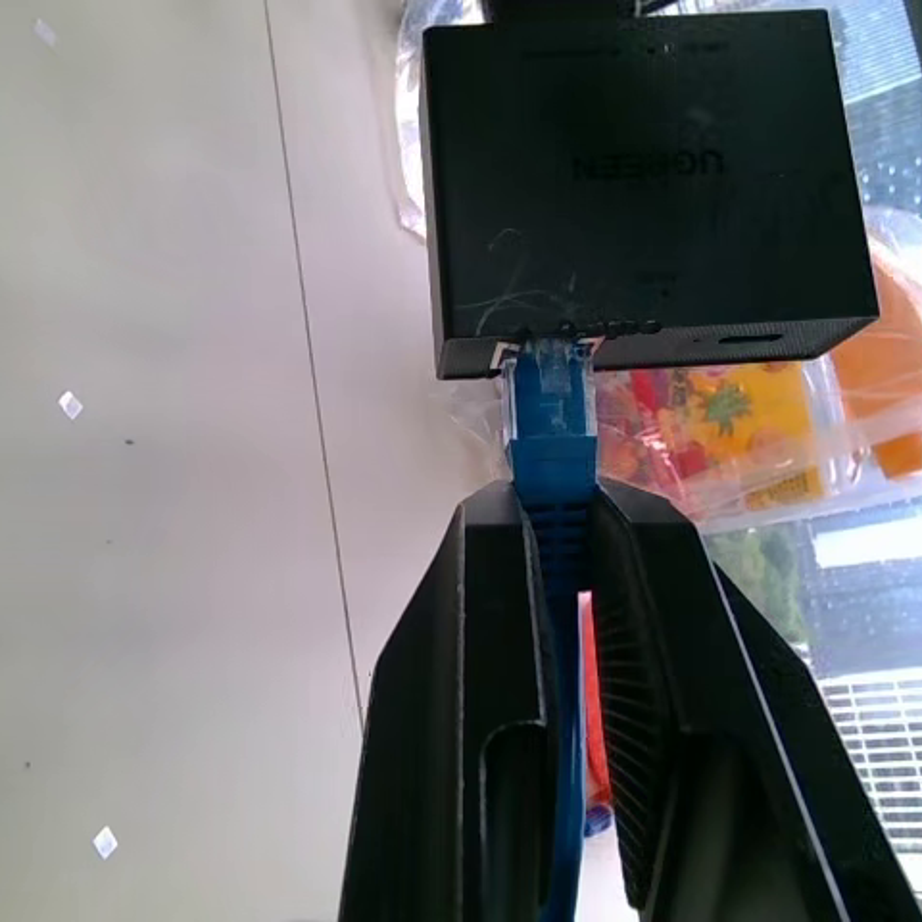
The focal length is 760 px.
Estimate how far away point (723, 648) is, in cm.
6.5
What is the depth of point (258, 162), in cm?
30.2
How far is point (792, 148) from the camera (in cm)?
9.6
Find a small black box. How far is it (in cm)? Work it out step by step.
Location: (638, 181)
Opposite edges: (426, 203), (854, 180)
Apparent size = √((854 - 426)² + (203 - 180)²) = 429 px
True size ≈ 5.5 cm
Distance = focal length · true size / apparent size = 760 · 5.5 / 429 = 9.7 cm
